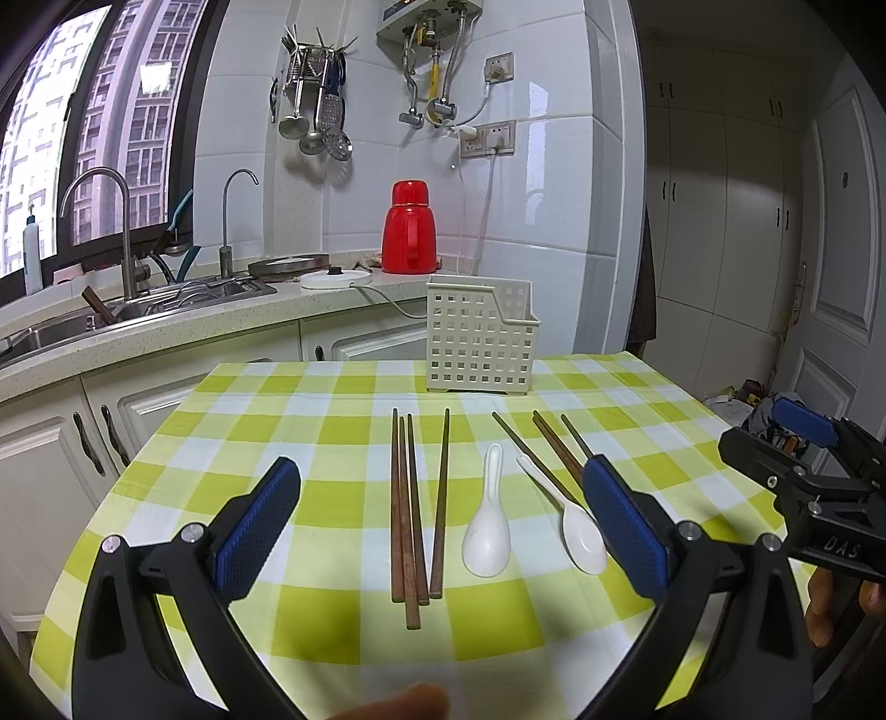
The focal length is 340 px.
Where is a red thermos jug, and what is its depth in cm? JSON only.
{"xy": [410, 231], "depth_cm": 74.1}
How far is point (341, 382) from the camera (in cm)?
47.8
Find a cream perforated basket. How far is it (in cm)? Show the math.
Pixel: (484, 326)
Edges: (427, 332), (537, 337)
Size in pixels = √((537 - 427)² + (337 - 332)²) = 110 px
Real size ≈ 14.2 cm
Depth = focal length × real size / size in pixels = 340 × 14.2 / 110 = 43.9 cm
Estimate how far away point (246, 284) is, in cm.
67.4
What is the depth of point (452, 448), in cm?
34.9
